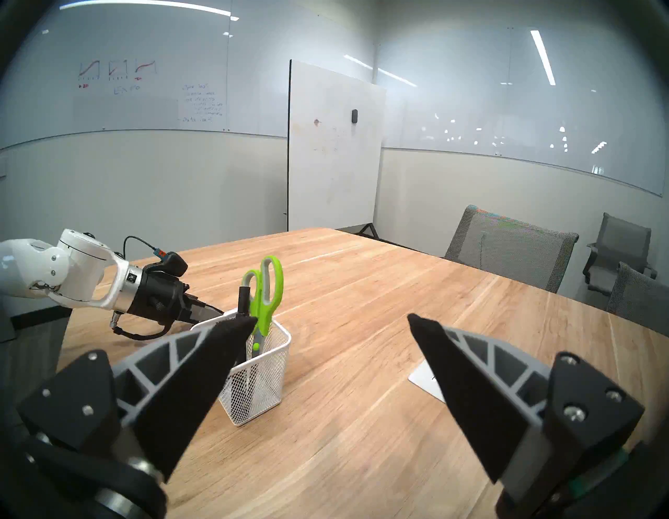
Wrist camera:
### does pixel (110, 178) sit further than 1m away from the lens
Yes.

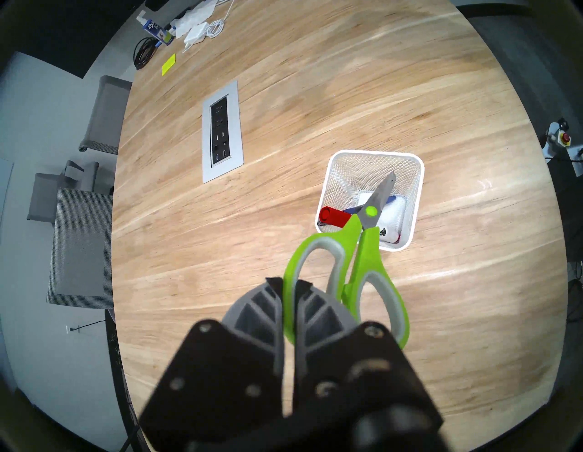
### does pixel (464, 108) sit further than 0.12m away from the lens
Yes.

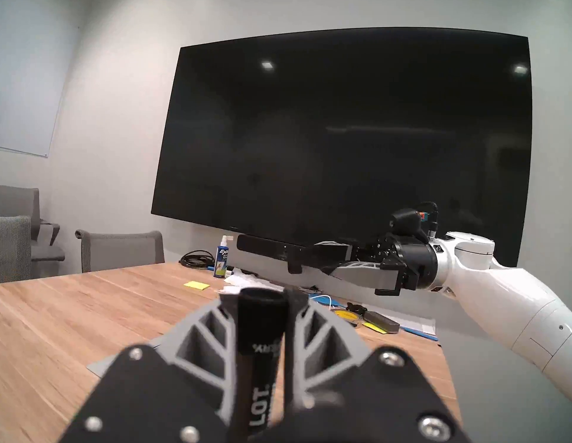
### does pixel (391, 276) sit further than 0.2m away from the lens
Yes.

